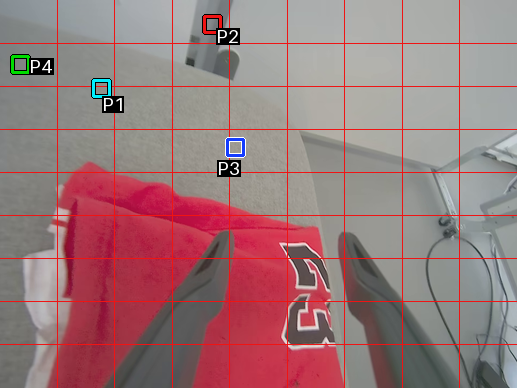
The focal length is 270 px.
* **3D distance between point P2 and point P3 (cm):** 30.5
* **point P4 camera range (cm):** 22.9
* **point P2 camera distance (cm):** 46.2
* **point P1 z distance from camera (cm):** 24.8
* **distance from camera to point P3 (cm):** 28.3
